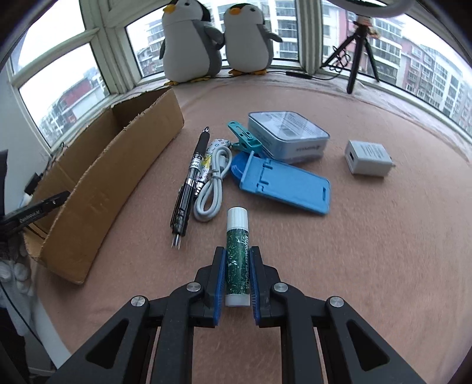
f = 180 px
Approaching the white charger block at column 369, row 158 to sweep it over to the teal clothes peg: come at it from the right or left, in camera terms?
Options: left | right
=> right
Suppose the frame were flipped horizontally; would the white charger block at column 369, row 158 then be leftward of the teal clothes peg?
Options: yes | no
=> yes
